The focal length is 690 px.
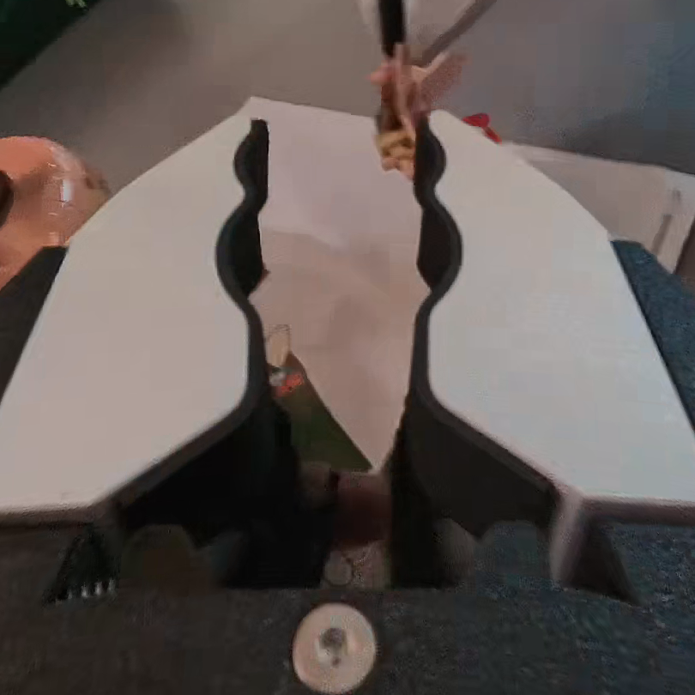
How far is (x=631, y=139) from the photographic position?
7.76 inches

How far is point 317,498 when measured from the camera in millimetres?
186

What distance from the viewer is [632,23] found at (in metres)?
0.216

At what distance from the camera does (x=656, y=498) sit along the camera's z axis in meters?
0.069

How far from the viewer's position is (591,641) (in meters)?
0.057

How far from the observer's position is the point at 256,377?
7.8 centimetres

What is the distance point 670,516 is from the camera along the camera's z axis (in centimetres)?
6.8
